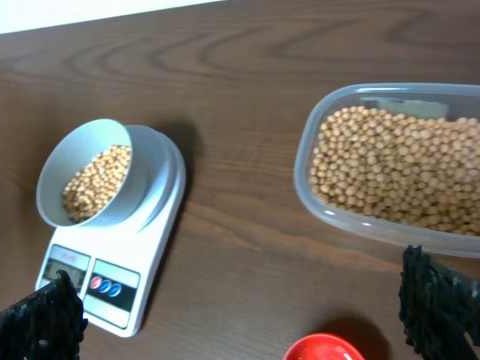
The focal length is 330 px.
**Tell me how far the end effector's fingertips are from the scale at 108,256. Report lengths in inches.**
11.4 inches

**Tell me how far the end effector's fingertips are from the bowl at 102,133. Report lengths in inches.**
12.3 inches

